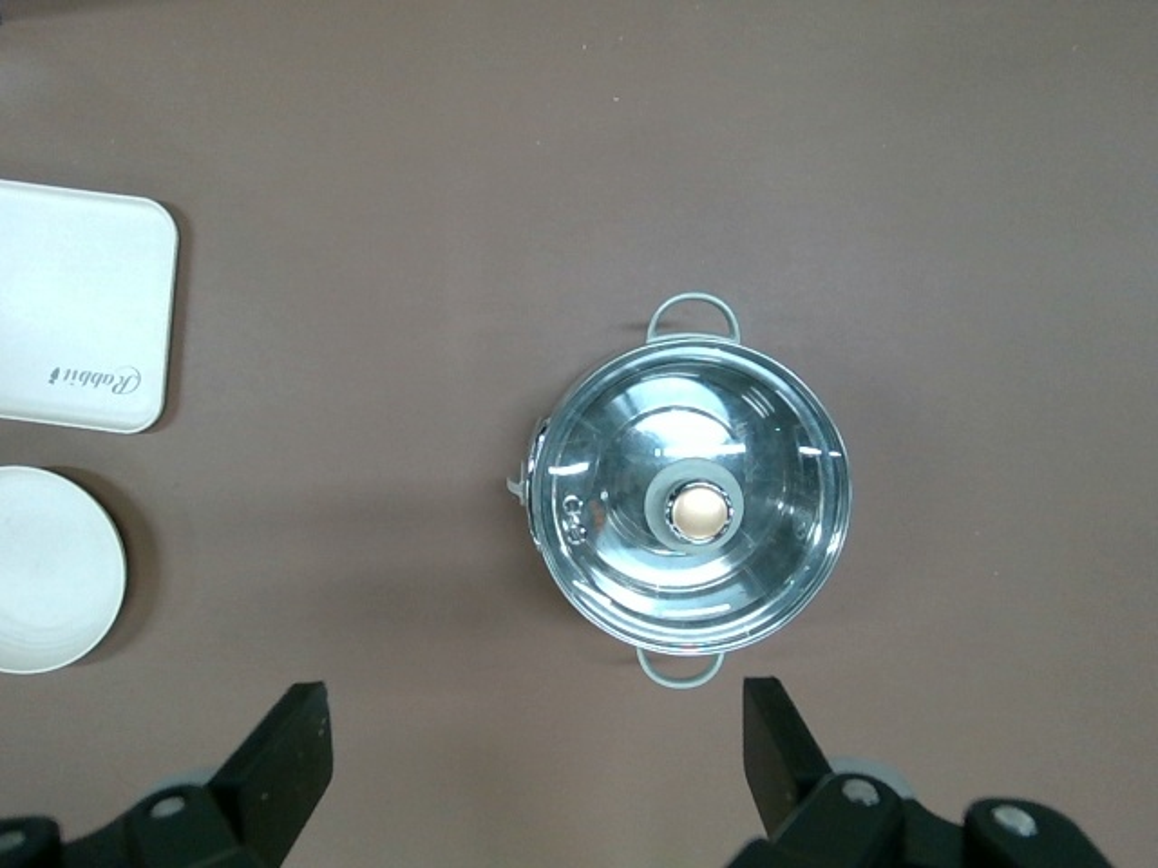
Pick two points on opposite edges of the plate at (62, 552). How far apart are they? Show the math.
True span ≈ 18.1 cm
Edges: (63, 478), (63, 666)
Apparent span = 666 - 478 = 188 px
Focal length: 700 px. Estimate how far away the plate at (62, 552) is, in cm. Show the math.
Depth = focal length × true span / apparent span = 700 × 18.1 / 188 = 67.4 cm
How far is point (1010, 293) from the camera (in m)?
0.65
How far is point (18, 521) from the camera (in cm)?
66.8
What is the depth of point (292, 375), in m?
0.67
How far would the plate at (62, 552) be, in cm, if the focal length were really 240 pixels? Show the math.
Depth = focal length × true span / apparent span = 240 × 18.1 / 188 = 23.1 cm
